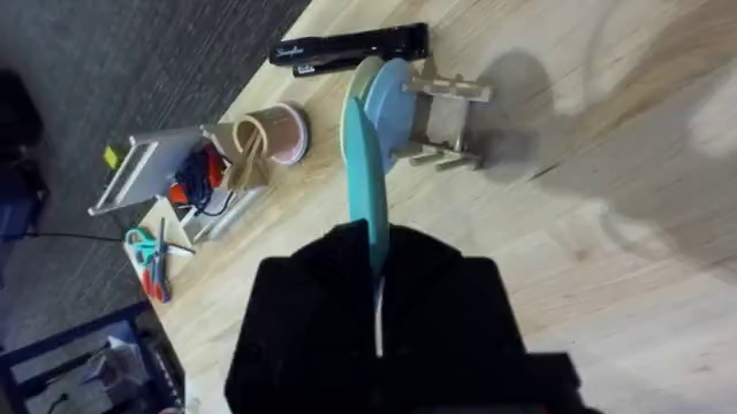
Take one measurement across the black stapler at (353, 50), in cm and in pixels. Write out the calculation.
Physical size ≈ 18.1 cm
Opposite edges: (268, 61), (428, 41)
Size in pixels = sqrt((428 - 268)^2 + (61 - 41)^2) = 161 px
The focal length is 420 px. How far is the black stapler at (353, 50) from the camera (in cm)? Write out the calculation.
Distance from the camera = focal length * physical size / size in pixels = 420 * 18.1 / 161 = 47.2 cm
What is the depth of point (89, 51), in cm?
273.2
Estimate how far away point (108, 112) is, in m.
2.743
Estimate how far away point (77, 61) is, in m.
2.845
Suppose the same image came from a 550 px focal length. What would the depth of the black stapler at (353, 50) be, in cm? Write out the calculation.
Distance from the camera = focal length * physical size / size in pixels = 550 * 18.1 / 161 = 61.8 cm
